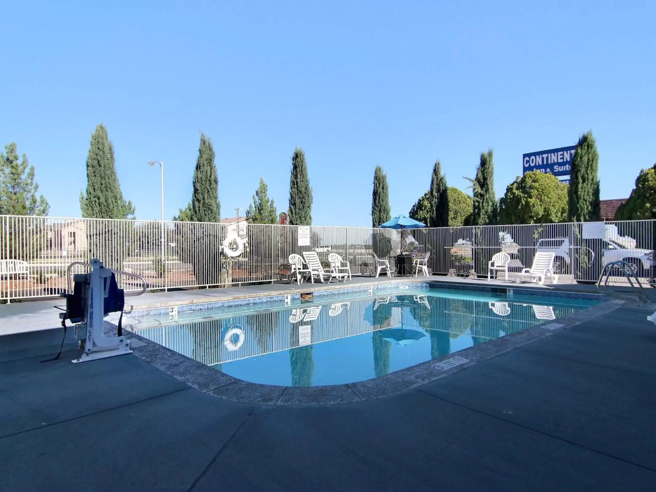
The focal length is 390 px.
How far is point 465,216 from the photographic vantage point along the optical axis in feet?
79.4

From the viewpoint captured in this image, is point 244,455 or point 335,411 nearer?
point 244,455

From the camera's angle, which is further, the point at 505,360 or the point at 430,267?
the point at 430,267

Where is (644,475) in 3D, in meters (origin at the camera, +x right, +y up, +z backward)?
(1.44, -1.04, -1.69)

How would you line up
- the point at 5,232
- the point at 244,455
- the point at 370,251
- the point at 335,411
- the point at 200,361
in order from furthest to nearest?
1. the point at 370,251
2. the point at 5,232
3. the point at 200,361
4. the point at 335,411
5. the point at 244,455

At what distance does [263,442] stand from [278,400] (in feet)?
1.98

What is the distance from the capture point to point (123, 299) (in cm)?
415

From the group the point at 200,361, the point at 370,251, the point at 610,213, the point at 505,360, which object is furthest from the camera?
the point at 610,213

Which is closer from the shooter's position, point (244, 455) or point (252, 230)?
point (244, 455)

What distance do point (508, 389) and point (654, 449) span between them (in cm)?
96

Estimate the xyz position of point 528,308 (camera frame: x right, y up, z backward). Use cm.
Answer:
(448, -140, -843)

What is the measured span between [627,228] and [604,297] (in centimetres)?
369

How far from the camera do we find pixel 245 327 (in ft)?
23.3

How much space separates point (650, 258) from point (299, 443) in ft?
39.3

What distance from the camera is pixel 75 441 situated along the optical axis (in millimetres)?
2180

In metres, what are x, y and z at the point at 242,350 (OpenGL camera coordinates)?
(-1.21, -1.49, -5.60)

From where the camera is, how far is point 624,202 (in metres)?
20.3

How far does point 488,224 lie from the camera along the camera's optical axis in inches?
601

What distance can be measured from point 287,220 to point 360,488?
1357 centimetres

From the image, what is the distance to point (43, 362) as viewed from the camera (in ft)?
12.1

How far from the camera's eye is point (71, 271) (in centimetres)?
886

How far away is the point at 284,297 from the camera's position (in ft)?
31.4

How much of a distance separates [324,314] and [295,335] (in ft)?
6.25
